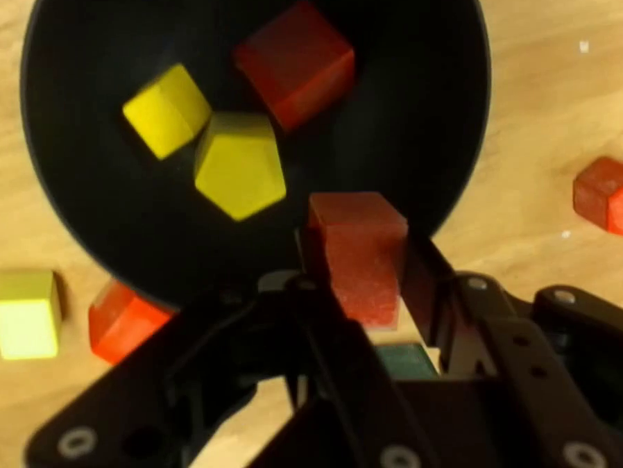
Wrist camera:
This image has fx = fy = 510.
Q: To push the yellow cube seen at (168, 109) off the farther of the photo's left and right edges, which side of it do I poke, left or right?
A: left
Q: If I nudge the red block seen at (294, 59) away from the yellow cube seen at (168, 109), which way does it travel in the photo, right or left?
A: right
